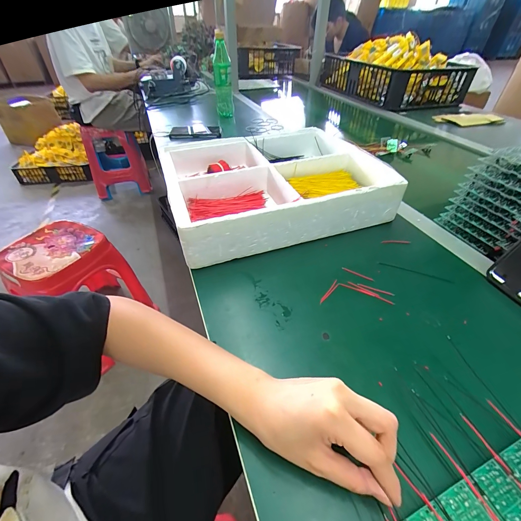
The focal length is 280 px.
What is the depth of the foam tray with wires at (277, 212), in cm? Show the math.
Edges: (178, 236), (406, 180)
Real size: about 45.5 cm
Apparent size = sqrt((406 - 178)^2 + (236 - 180)^2) = 235 px
Distance = focal length * real size / apparent size = 280 * 45.5 / 235 = 54.2 cm
